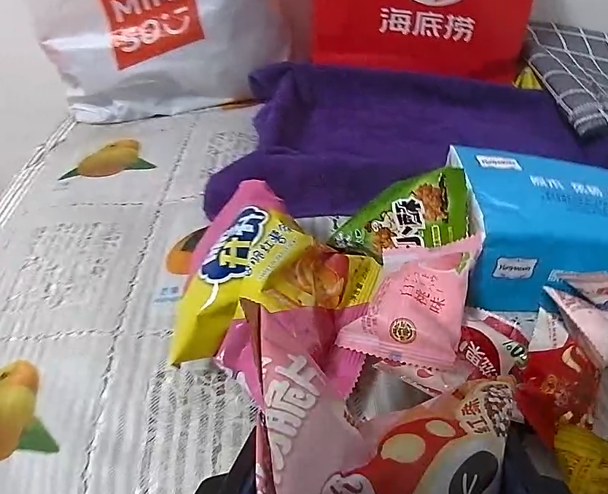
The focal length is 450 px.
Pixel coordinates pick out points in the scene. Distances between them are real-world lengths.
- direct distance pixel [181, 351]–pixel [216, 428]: 4 centimetres
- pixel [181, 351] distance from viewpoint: 18 centimetres
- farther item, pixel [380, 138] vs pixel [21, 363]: pixel [380, 138]
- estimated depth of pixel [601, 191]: 23 centimetres
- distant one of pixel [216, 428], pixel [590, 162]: pixel [590, 162]
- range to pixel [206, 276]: 18 centimetres
